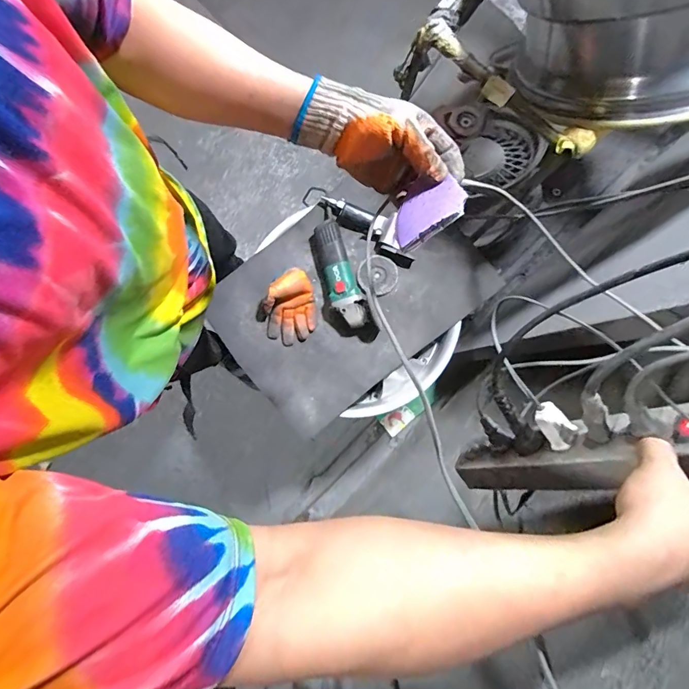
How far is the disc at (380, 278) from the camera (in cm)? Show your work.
Edges: (377, 254), (378, 297)
True size: about 10.0 cm
Size in the image = sqrt((378 - 377)^2 + (297 - 254)^2) = 43 px
Focal length: about 400 px
Depth = focal length * true size / size in the image = 400 * 10.0 / 43 = 93.0 cm
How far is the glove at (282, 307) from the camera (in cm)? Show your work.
Edges: (288, 269), (288, 346)
True size: about 17.0 cm
Size in the image = 346 - 269 = 77 px
Depth = focal length * true size / size in the image = 400 * 17.0 / 77 = 88.3 cm
